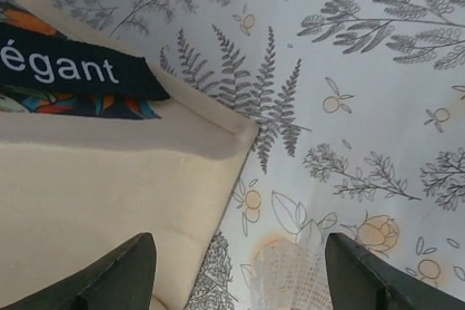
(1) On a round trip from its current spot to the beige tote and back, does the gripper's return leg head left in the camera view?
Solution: No.
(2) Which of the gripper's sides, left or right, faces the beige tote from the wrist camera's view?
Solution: Left.
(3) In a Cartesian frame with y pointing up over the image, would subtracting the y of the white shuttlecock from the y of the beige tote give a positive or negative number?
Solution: Positive.
